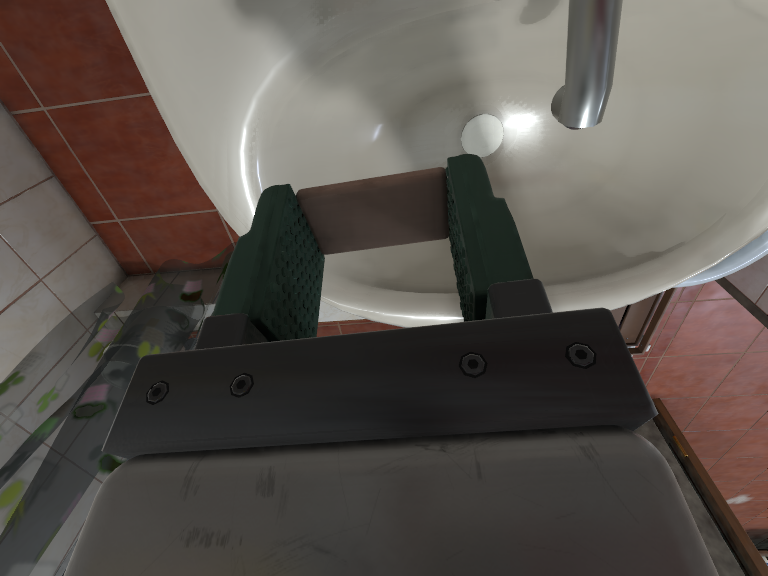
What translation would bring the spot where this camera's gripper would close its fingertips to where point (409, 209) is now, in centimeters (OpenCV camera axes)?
(1.1, 0.0, -0.6)

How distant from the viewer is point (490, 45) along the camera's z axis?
0.905 feet

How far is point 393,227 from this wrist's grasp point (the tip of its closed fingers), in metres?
0.007

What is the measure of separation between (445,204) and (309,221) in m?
0.047

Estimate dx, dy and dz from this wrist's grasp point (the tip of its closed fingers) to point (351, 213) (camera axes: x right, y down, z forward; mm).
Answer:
(-9, 1, -5)

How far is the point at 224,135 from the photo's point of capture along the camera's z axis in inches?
9.54

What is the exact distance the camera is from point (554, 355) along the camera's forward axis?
61 mm

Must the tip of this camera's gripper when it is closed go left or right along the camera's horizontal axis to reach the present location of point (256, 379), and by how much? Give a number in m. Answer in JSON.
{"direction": "left", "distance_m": 0.022}

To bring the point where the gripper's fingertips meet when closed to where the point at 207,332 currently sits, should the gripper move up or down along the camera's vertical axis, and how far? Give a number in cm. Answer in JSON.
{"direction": "down", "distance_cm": 3.7}

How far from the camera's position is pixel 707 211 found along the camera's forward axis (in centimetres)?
29.4

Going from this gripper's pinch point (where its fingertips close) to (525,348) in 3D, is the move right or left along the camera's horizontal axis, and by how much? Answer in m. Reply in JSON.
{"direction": "right", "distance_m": 0.027}

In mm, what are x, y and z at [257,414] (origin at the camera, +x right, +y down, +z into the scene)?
(-23, 23, 64)

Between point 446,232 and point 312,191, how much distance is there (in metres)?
0.050

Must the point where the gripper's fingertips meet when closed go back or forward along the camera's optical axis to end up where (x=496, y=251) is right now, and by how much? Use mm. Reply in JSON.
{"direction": "back", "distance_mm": 45}

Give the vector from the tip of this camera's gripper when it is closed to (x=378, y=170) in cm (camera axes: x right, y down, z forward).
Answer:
(-0.3, -9.1, 22.9)

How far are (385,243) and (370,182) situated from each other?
1.05 inches

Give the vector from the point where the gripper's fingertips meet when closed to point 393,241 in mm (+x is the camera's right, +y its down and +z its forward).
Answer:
(6, 9, 6)

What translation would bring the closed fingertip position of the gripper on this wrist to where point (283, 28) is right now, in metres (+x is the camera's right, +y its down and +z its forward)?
(-0.055, -0.121, 0.075)

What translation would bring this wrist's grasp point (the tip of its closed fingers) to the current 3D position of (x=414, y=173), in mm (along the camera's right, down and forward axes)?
(12, -10, -15)

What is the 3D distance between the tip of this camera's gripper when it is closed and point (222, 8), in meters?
0.170
